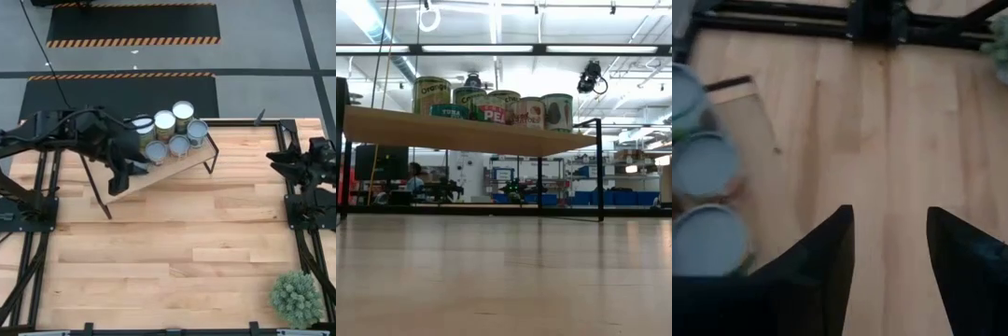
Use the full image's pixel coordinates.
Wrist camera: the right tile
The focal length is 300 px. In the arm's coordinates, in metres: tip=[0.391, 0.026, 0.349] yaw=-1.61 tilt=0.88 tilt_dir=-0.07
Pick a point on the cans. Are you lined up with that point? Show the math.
Cans: pixel (699, 168)
Where the gripper would land if it went straight down: (867, 313)
Offset right in the picture: about -0.162 m
Offset up in the picture: about 0.103 m
Picture right, in the arm's axes = (cos(yaw), sin(yaw)) = (cos(-1.61), sin(-1.61)) = (-0.039, -0.999)
Picture up, in the arm's axes = (-sin(yaw), cos(yaw)) = (0.999, -0.039)
Move = offset right * picture right + offset up * picture up = -0.162 * (-0.039, -0.999) + 0.103 * (0.999, -0.039) = (0.109, 0.158) m
Goal = tip + move = (0.391, 0.026) + (0.109, 0.158) = (0.500, 0.184) m
Length of the move = sqrt(0.109^2 + 0.158^2) = 0.192 m
Lined up (within 0.02 m)? 0.192 >= 0.02, so no
